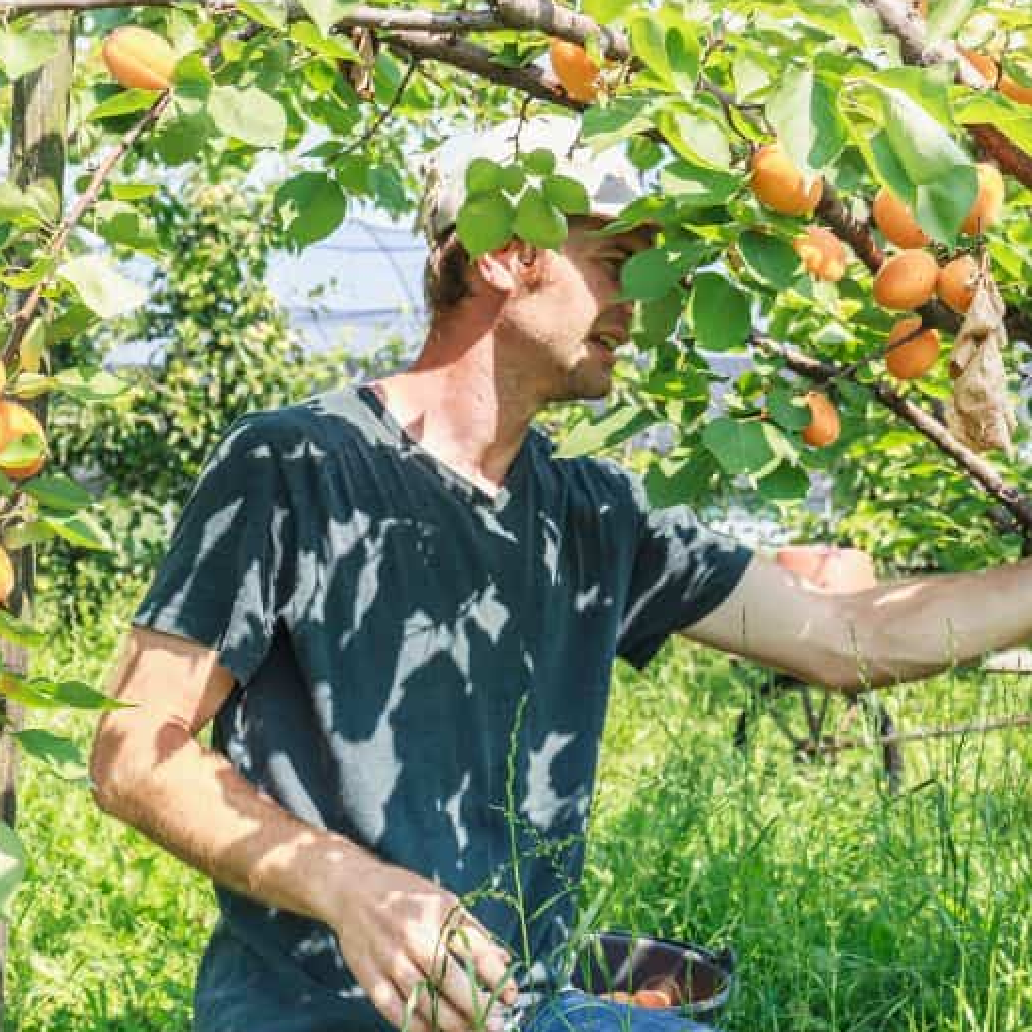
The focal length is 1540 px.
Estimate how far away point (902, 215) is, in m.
1.323
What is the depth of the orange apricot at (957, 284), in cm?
138.3
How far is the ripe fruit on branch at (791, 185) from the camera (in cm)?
121.2
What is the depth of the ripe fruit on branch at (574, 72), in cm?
140.8
